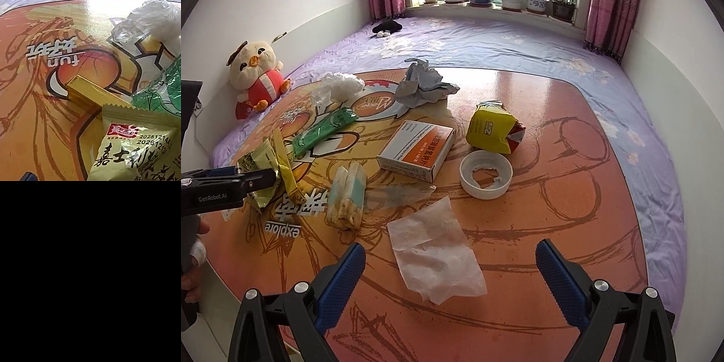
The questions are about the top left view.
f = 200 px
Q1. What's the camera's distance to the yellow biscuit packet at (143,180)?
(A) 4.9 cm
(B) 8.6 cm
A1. (B)

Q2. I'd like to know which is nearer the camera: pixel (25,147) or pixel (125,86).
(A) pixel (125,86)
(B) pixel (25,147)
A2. (B)

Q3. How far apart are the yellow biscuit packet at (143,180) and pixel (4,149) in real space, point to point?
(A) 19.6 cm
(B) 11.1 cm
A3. (B)

